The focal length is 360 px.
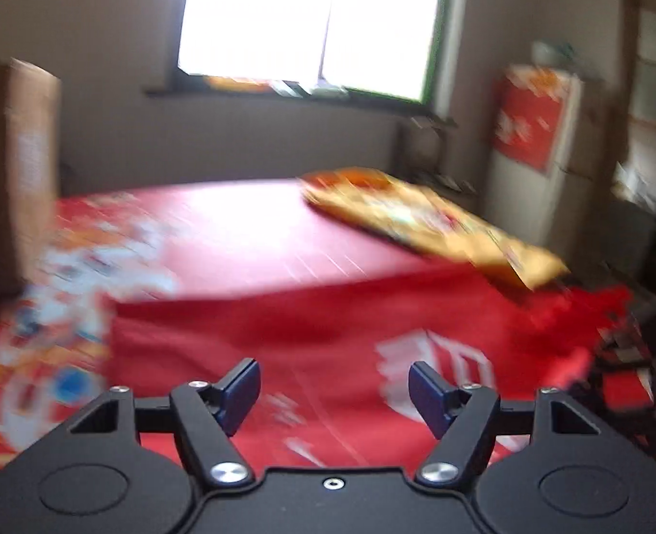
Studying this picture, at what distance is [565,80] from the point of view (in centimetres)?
136.1

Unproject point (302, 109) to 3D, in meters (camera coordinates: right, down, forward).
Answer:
(-0.111, -0.696, 1.478)

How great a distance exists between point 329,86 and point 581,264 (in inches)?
77.24

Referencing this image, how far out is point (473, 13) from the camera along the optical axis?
5.099 feet

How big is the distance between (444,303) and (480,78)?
6.469 feet

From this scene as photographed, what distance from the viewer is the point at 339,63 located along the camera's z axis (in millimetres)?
1573

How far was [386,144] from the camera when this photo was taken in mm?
1758

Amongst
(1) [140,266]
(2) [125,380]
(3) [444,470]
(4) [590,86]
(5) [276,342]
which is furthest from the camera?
(4) [590,86]

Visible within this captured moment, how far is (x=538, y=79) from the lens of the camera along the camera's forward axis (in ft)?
4.922

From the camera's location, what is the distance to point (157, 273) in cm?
38.0

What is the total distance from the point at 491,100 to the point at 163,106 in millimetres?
1759

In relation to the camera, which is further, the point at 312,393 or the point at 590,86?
the point at 590,86

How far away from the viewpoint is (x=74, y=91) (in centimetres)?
97.8

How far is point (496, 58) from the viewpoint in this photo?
173.7 cm

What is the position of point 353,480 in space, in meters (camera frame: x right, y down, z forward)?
(0.004, 0.038, 0.056)

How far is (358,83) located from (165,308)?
1717mm

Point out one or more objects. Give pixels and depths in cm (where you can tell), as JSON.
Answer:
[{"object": "bright window", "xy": [309, 25]}, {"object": "bag", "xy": [333, 335], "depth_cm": 30.0}]

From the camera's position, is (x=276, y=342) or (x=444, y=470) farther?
(x=276, y=342)
